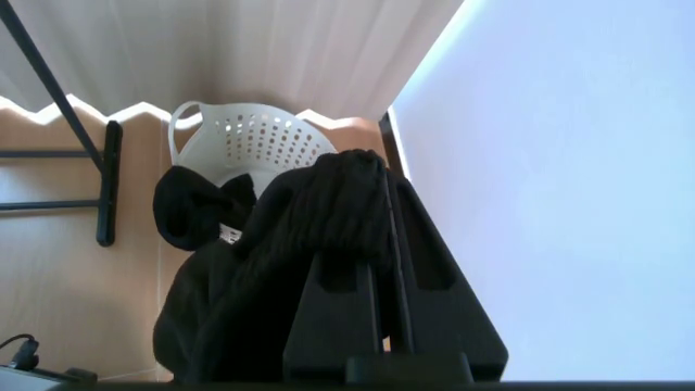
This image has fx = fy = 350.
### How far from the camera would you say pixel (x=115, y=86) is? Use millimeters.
Approx. 1081 millimeters.

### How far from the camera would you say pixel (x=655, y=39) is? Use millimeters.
Approx. 584 millimeters.

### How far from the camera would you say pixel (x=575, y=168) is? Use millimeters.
Approx. 721 millimeters.

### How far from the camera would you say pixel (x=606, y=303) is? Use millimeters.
Approx. 677 millimeters.

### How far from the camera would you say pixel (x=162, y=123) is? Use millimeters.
Approx. 1202 millimeters.

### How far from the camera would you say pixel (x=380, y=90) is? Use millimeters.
Approx. 1283 millimeters.

